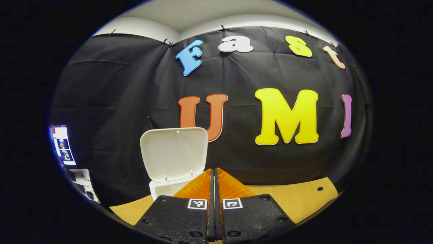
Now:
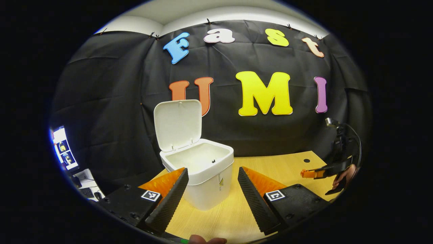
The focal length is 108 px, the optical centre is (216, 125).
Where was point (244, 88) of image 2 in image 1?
[265, 110]
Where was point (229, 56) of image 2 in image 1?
[247, 68]
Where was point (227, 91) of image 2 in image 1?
[244, 113]
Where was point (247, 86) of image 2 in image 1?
[268, 108]
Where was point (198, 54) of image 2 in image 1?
[211, 65]
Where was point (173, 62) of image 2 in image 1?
[184, 74]
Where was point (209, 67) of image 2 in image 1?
[223, 81]
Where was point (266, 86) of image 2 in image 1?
[291, 108]
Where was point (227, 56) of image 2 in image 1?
[245, 68]
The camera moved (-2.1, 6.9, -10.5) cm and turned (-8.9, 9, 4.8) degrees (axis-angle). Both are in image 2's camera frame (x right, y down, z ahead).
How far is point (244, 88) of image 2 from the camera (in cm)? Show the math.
Match in image 1: (265, 110)
Lens distortion: too large to triangulate
Depth ≈ 58.9 cm
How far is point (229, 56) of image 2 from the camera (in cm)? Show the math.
Match in image 1: (247, 68)
Lens distortion: too large to triangulate
Depth ≈ 56.5 cm
